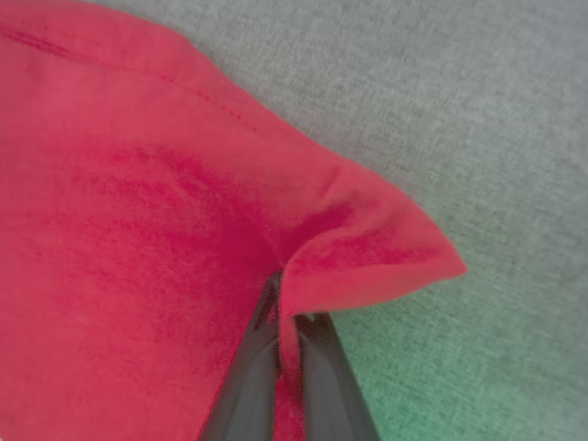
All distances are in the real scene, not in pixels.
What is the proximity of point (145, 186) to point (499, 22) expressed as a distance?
12.6cm

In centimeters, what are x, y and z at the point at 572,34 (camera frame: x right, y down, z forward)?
(9.1, -6.1, 10.5)

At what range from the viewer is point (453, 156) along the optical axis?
9.9cm

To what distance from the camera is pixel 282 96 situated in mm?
103

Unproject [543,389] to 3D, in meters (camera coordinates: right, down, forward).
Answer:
(0.076, 0.051, 0.097)

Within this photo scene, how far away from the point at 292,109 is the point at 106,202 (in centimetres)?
6.9

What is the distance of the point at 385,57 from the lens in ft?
0.332

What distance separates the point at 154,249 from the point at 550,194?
0.407 feet

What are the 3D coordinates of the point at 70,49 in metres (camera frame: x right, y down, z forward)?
(-0.074, -0.056, 0.102)

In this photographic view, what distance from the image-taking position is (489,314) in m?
0.098

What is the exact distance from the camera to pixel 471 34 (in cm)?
10.3

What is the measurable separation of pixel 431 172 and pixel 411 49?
3.9 cm

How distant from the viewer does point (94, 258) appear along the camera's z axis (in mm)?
103

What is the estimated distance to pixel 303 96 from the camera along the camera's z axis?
0.336ft

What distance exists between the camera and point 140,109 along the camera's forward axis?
0.327 feet

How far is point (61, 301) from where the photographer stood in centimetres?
9.9

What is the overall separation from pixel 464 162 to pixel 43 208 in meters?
0.138
